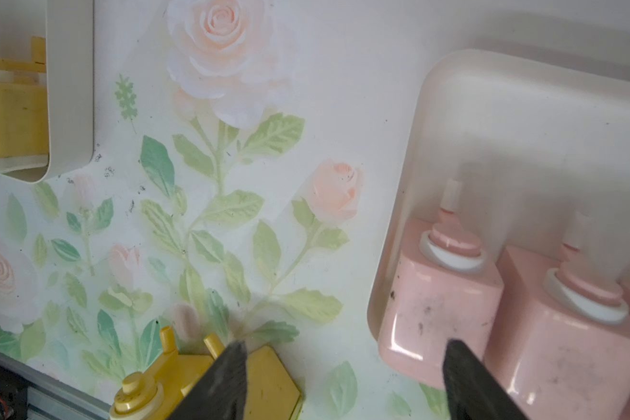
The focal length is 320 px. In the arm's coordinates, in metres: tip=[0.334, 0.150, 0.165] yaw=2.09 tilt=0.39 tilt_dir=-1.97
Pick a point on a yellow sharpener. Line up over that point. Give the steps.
Yellow sharpener: at (154, 390)
Going straight down, the gripper lands at: (390, 225)
Error right in the image ≈ -0.177 m
Error up in the image ≈ -0.133 m
Image right, in the arm's axes = (cos(yaw), sin(yaw)) = (cos(2.09), sin(2.09)) = (-0.496, 0.868)
Image up, in the arm's axes = (-sin(yaw), cos(yaw)) = (-0.868, -0.496)
Move = error right × image right + error up × image up = -0.177 × (-0.496, 0.868) + (-0.133) × (-0.868, -0.496) = (0.203, -0.088) m
Goal = tip + move = (0.334, 0.150) + (0.203, -0.088) = (0.537, 0.062) m
Length of the move = √(0.203² + (-0.088)²) = 0.221 m
Lined up before the move (within 0.02 m)? 0.221 ≥ 0.02, so no
